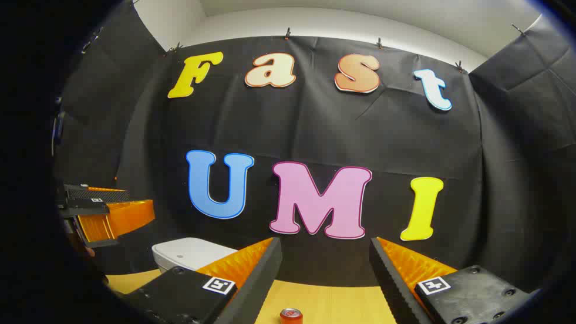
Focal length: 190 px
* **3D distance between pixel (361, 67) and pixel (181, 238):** 1219 millimeters
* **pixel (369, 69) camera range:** 685 millimeters
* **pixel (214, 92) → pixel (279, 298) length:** 1049 millimeters
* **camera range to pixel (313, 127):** 678 millimeters
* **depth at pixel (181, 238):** 703 millimeters
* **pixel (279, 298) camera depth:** 580 millimeters
